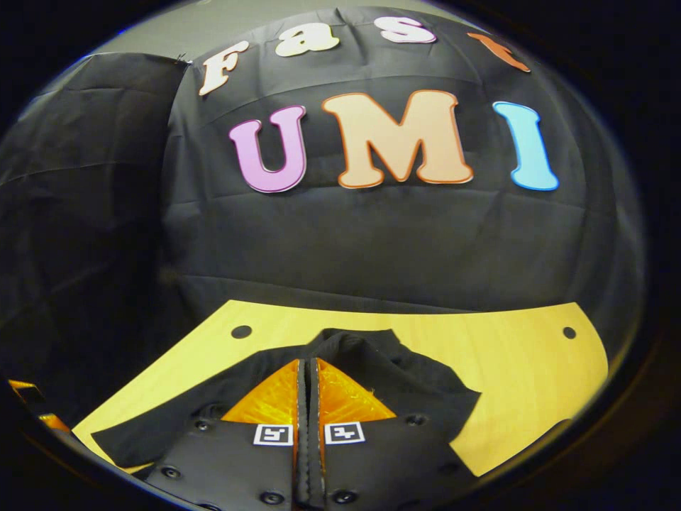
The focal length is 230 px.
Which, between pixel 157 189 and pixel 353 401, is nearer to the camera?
pixel 353 401

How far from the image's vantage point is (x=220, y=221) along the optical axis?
0.73 meters

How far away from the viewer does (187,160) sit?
707 mm

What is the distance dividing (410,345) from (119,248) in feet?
3.12

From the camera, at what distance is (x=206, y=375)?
30.8cm

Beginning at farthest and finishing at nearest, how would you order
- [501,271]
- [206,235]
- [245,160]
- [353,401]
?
1. [206,235]
2. [245,160]
3. [501,271]
4. [353,401]

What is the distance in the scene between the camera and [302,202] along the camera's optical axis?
0.64m

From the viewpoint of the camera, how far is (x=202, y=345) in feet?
1.30

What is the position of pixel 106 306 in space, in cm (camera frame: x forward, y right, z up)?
(46.1, -77.7, -17.1)

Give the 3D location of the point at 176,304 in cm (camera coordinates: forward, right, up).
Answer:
(82.7, -72.1, -23.6)

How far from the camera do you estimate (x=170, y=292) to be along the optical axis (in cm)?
80.5

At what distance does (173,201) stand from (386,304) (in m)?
0.93

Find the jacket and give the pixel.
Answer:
(413, 387)

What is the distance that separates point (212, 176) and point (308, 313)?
24.63 inches

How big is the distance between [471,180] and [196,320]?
121.4 centimetres

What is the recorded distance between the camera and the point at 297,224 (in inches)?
26.15

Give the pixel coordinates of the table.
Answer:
(519, 362)

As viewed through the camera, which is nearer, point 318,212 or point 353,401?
point 353,401

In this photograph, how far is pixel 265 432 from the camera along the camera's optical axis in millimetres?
52
